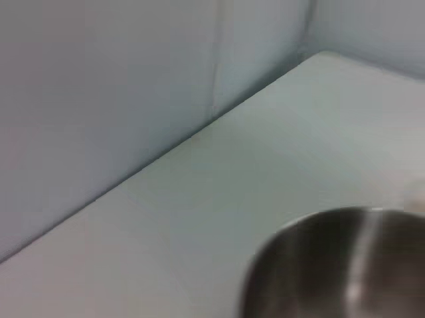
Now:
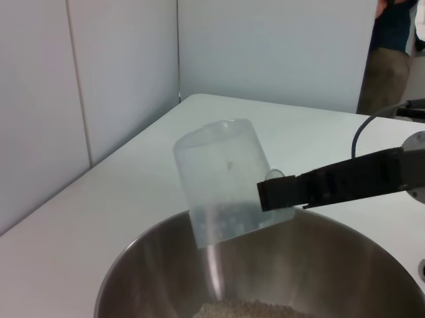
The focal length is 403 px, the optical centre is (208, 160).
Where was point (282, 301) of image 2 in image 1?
out of view
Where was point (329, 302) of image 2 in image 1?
out of view
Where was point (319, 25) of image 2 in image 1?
out of view
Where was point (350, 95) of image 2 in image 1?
out of view
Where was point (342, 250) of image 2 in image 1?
out of view
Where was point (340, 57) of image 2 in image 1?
out of view
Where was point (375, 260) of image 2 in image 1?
out of view
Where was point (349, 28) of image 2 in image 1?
out of view
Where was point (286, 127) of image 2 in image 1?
out of view
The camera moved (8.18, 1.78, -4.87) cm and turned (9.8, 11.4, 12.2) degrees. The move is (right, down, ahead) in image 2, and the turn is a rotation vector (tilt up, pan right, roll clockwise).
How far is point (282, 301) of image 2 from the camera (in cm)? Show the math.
Match in image 1: out of view, so can't triangulate
Estimated depth ≈ 36.6 cm
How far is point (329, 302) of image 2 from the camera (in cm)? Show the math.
Match in image 1: out of view, so can't triangulate
Estimated depth ≈ 34.4 cm
